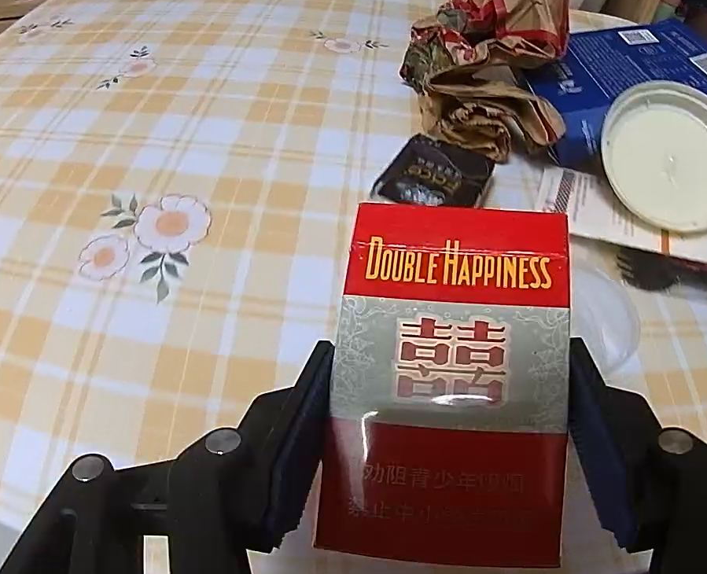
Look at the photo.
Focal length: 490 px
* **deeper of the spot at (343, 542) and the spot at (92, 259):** The spot at (92, 259).
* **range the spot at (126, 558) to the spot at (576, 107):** 0.29 m.
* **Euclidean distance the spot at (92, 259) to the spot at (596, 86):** 0.30 m.
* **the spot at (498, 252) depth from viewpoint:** 0.11 m.
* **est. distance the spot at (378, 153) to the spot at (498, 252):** 0.18 m.
